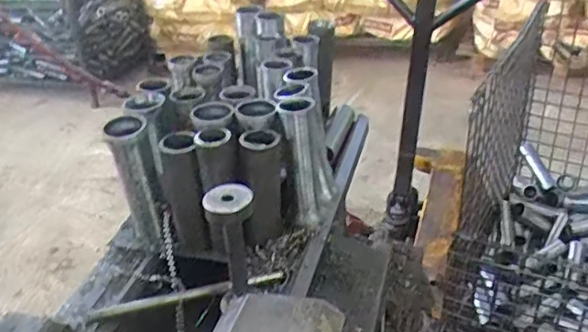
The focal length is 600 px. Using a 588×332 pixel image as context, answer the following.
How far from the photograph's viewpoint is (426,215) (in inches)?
66.72

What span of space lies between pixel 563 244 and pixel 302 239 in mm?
1191

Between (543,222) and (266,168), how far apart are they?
127.9cm

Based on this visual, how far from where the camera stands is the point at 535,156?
1910mm

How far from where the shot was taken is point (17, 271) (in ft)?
6.83

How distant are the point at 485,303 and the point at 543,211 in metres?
0.50

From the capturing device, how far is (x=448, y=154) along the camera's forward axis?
5.328 ft

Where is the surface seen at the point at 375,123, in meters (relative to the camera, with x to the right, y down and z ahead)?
(0.386, -0.200, 2.803)

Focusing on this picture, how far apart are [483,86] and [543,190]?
755 mm

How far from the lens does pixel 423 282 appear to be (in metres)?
1.20

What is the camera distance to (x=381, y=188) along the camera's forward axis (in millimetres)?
2240

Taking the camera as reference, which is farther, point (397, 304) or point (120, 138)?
point (397, 304)

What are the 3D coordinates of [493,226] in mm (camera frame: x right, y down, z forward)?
(550, 165, 1644)

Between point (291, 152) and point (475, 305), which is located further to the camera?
point (475, 305)

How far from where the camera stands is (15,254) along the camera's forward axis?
215.6 centimetres

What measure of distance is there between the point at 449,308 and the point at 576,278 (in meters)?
0.31

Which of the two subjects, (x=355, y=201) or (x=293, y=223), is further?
(x=355, y=201)

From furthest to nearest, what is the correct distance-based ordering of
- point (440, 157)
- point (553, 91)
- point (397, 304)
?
1. point (553, 91)
2. point (440, 157)
3. point (397, 304)

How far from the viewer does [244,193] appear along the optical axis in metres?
0.65

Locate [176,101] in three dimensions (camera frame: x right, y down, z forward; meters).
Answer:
(-0.164, -0.090, 0.828)

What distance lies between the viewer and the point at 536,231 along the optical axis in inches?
69.50

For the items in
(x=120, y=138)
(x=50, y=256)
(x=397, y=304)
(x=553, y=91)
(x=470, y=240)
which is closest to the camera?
(x=120, y=138)

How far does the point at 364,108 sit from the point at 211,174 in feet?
6.88
